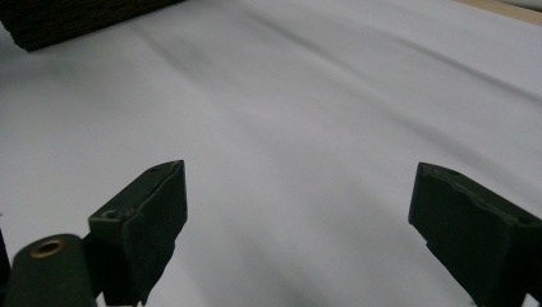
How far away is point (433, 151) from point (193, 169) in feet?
0.580

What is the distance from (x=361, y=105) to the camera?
0.238m

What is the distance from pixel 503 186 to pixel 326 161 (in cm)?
11.6

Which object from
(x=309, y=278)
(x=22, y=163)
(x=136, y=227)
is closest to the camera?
(x=136, y=227)

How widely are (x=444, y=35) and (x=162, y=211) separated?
1.131 feet

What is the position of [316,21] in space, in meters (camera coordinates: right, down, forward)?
(0.055, -0.159, 0.333)

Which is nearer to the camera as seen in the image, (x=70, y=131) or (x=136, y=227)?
(x=136, y=227)

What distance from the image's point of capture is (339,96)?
246mm

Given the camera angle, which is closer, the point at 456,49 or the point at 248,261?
the point at 248,261

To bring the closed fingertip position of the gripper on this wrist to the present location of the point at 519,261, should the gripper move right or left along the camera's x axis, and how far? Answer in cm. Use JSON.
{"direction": "right", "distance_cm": 4.7}

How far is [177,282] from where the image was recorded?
0.510ft

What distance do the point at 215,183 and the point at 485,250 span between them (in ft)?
0.516

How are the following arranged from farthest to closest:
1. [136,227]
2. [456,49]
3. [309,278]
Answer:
1. [456,49]
2. [309,278]
3. [136,227]

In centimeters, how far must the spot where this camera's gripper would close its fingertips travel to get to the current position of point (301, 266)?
7.4

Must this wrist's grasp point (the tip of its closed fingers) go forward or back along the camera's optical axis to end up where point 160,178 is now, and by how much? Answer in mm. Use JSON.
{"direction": "back", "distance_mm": 33}

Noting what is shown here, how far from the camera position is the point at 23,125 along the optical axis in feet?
0.788

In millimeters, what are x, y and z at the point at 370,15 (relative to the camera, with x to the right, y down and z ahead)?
(120, -166, 334)

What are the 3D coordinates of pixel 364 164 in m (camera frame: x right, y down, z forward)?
(0.068, 0.008, 0.199)

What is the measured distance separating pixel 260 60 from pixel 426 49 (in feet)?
0.565

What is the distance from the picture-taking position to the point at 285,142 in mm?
216

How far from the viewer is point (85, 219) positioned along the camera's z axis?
0.600ft

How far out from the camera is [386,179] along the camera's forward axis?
0.190 m

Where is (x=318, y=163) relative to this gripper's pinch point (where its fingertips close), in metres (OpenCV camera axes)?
(0.026, 0.001, 0.089)

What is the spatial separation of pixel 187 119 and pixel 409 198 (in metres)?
0.181

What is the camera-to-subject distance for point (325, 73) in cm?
26.7

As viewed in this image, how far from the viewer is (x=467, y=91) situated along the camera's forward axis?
24.2cm
